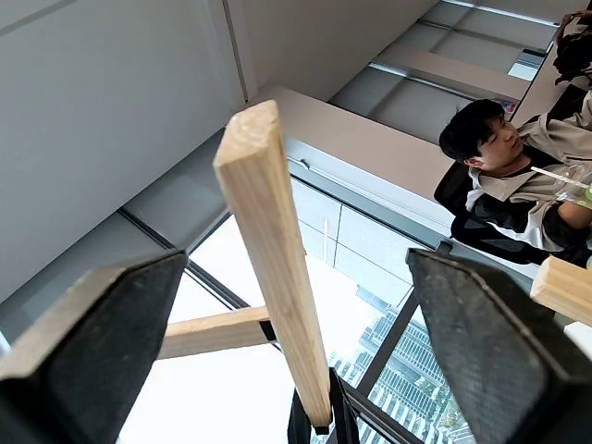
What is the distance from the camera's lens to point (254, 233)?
0.249 ft

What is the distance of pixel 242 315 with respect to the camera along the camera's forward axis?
15.1cm

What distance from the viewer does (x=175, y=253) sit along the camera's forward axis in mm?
91

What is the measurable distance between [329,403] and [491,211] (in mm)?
1169

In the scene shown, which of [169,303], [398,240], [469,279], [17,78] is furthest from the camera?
[398,240]

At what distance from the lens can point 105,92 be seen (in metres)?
1.446

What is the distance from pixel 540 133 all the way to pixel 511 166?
5.49 inches

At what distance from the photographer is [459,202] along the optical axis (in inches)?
50.31

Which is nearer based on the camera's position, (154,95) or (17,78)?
(17,78)

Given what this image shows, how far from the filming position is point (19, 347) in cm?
4.8

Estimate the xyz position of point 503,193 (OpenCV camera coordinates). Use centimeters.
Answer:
(74.0, -15.9, 100.2)

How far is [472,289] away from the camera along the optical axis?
0.209 ft

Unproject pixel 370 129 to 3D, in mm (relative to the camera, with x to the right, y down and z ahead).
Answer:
(525, -761, 1971)

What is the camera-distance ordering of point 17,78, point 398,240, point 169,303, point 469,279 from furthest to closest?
point 398,240, point 17,78, point 169,303, point 469,279

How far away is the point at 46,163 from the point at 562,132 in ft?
7.277

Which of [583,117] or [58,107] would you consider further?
[58,107]

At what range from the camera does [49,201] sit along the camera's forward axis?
151.1 cm

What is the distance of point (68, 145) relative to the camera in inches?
56.74

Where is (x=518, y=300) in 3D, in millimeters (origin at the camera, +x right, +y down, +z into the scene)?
(45, 12, 57)

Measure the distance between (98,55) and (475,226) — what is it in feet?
6.304

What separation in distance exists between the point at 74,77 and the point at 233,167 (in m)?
1.769

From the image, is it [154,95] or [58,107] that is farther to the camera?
[154,95]

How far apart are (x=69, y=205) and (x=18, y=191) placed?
0.250 meters
